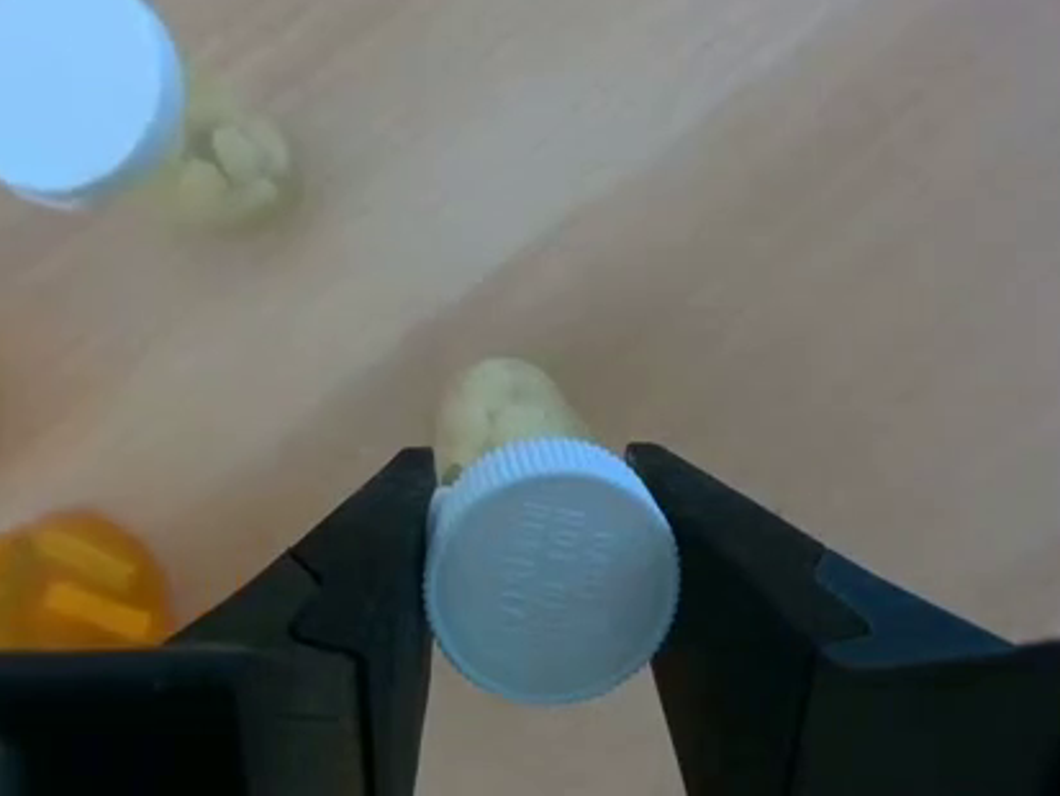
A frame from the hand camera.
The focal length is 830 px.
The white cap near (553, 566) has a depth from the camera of eight centimetres.
